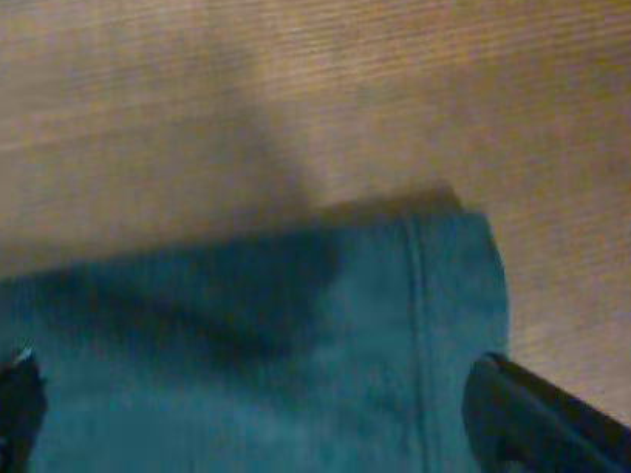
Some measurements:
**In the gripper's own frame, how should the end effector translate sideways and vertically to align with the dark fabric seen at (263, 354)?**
0.3 centimeters right, 2.6 centimeters down.

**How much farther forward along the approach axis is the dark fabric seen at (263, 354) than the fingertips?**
3.4 centimeters.

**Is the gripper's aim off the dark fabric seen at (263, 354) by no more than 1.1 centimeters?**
Nope.

